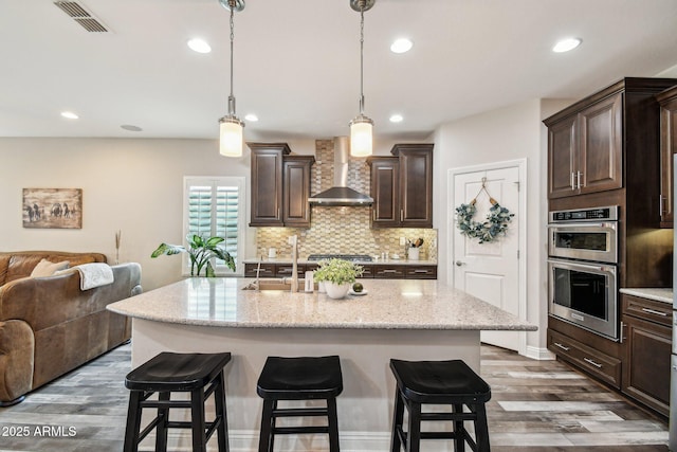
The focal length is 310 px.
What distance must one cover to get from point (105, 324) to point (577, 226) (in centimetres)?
472

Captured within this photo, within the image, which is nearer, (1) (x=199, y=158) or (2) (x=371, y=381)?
(2) (x=371, y=381)

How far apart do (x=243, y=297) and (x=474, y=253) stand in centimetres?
282

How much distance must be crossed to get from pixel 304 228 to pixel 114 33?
311 cm

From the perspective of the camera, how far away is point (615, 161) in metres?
2.48

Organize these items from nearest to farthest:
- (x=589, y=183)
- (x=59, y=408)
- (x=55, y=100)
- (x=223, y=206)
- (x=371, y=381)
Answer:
(x=371, y=381), (x=59, y=408), (x=589, y=183), (x=55, y=100), (x=223, y=206)

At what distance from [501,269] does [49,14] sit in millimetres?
4483

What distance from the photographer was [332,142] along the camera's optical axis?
4844 mm

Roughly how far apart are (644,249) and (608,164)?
715 millimetres

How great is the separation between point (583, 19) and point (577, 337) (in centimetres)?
257

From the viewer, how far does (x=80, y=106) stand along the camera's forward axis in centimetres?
364

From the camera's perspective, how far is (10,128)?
447cm

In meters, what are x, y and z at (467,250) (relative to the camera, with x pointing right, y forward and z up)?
(1.57, 3.78, -0.30)

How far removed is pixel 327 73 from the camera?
2805 mm

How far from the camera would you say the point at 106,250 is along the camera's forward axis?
4.90 m

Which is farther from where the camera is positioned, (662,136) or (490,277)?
(490,277)

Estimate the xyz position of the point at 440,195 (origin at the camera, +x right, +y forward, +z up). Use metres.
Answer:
(1.36, 4.12, 0.41)

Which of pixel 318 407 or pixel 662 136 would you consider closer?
pixel 318 407

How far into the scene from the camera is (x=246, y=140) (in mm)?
4762

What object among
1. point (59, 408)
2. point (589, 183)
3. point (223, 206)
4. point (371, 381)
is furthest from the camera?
point (223, 206)

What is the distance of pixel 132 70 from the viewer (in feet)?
9.16

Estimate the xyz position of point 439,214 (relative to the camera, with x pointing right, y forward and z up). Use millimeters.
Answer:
(1365, 4184, 157)

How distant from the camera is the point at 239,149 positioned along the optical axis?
1.80 meters
